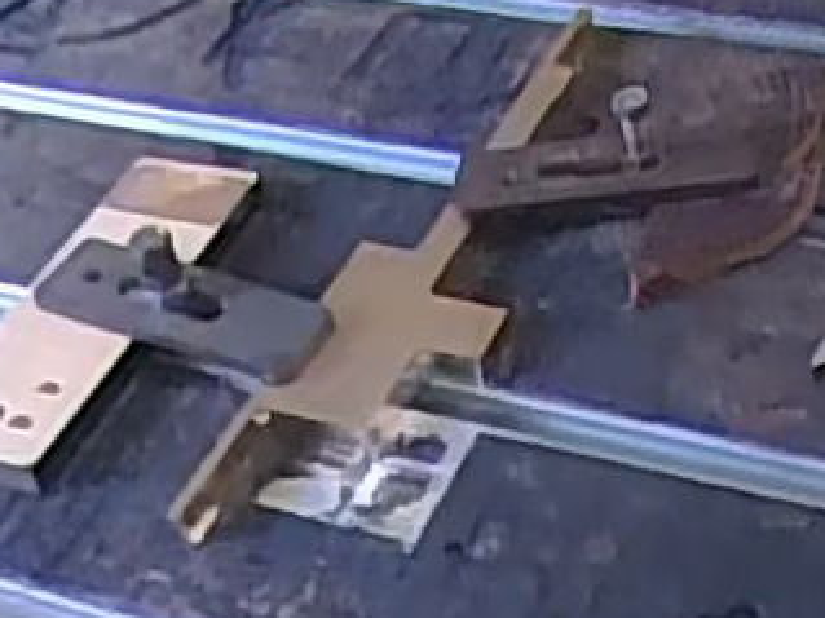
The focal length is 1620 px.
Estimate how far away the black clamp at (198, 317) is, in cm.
49.7
